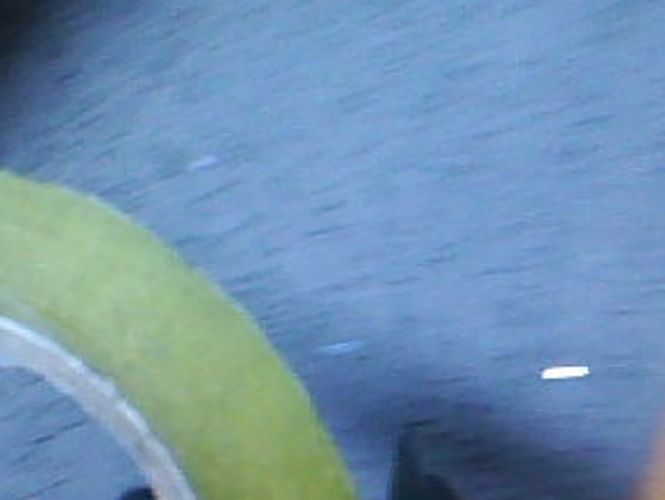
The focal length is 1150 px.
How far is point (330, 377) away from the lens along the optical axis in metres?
0.270

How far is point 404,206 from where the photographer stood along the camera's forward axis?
0.287 metres

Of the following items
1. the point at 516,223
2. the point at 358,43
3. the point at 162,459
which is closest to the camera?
the point at 162,459

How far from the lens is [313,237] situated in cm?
28.6

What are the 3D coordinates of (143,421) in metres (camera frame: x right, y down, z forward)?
(-0.017, 0.015, 0.101)

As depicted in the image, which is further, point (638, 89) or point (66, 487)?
point (638, 89)

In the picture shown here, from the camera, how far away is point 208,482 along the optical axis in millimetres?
101

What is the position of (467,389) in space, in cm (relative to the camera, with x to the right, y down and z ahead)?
(3.1, 3.2, 26.6)

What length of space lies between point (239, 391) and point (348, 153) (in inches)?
7.61

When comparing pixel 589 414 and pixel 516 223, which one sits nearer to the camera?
pixel 589 414

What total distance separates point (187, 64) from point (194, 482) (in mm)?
220

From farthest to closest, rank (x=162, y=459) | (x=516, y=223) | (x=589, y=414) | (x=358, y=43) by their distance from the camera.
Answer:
1. (x=358, y=43)
2. (x=516, y=223)
3. (x=589, y=414)
4. (x=162, y=459)

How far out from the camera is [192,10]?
314mm

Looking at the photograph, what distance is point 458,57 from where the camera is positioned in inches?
11.91

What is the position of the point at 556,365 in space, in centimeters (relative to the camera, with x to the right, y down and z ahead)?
(5.1, 2.6, 26.5)

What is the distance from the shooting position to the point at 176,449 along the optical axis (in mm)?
101

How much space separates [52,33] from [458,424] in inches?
6.05

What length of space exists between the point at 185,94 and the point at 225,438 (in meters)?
0.211

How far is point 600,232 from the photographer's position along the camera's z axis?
279 millimetres

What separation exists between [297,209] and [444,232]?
0.037m

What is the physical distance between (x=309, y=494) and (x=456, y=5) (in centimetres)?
22.5

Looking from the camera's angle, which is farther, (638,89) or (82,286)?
(638,89)

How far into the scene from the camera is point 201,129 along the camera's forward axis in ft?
0.983
